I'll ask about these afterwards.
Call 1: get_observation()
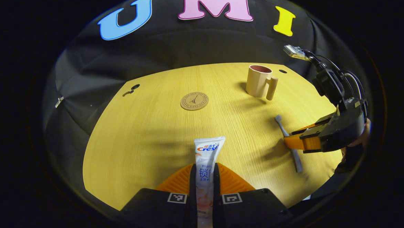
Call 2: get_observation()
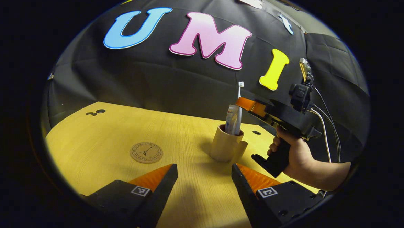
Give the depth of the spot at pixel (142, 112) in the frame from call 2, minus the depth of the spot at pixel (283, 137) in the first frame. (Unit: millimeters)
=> 267 mm.
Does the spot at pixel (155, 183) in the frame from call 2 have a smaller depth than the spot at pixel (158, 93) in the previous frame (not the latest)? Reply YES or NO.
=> YES.
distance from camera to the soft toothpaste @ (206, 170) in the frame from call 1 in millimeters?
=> Approximately 121 mm.
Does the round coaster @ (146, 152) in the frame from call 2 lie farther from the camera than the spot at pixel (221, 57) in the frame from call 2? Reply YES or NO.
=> NO.
